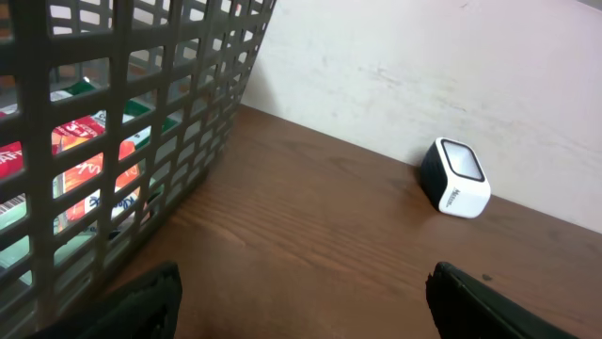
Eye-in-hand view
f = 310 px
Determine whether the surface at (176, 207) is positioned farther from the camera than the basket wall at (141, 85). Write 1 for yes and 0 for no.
1
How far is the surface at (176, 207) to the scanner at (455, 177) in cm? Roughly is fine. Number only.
41
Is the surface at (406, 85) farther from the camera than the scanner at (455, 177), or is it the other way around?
surface at (406, 85)
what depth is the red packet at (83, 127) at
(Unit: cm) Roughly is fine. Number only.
29
